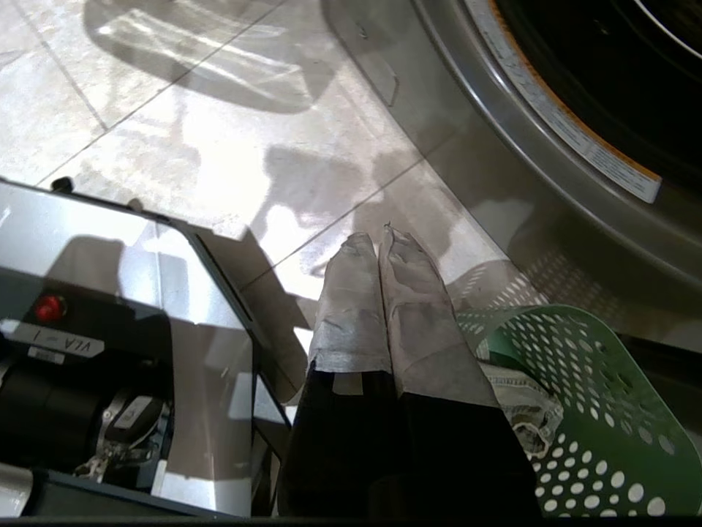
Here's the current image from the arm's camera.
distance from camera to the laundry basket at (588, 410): 0.625 meters.
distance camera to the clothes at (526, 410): 0.655 meters.
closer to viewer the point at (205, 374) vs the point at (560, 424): The point at (205, 374).
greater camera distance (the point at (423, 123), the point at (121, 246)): The point at (423, 123).
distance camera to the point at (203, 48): 0.763 meters.
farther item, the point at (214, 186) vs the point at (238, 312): The point at (214, 186).
